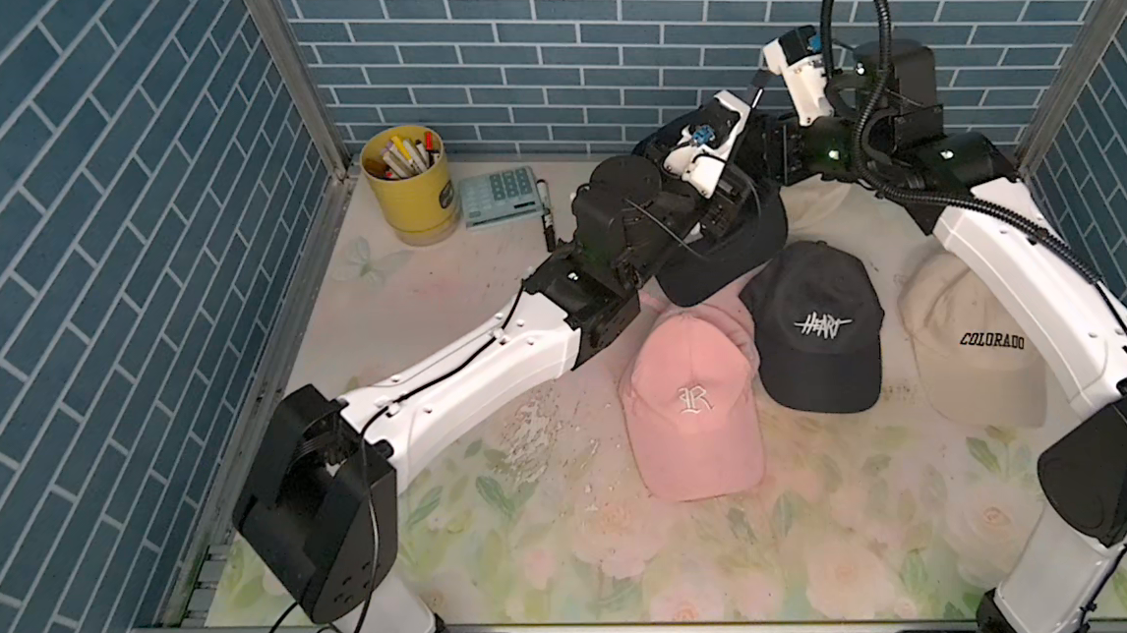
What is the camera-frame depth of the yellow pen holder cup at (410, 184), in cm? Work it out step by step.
Actual size ≈ 12.1 cm
Opposite edges: (366, 184), (455, 184)
Apparent size = 455 - 366 = 89 px
Focal length ≈ 720 px
Distance = focal length × actual size / apparent size = 720 × 12.1 / 89 = 97.9 cm
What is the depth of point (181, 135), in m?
0.858
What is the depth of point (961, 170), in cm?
57.2
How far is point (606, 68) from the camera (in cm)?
113.1
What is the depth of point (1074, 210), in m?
1.156
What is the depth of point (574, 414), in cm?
93.9
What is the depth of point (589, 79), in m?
1.137
